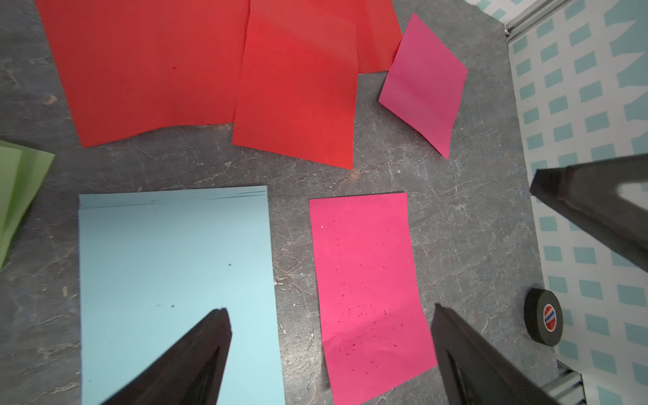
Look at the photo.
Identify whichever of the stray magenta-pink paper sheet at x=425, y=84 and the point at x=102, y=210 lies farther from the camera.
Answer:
stray magenta-pink paper sheet at x=425, y=84
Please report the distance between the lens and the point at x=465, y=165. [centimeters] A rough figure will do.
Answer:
40
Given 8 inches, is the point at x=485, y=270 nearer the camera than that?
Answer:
Nope
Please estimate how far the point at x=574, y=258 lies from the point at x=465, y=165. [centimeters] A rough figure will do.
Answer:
32
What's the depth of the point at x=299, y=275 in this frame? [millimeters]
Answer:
249
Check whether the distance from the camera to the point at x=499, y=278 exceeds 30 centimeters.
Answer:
Yep
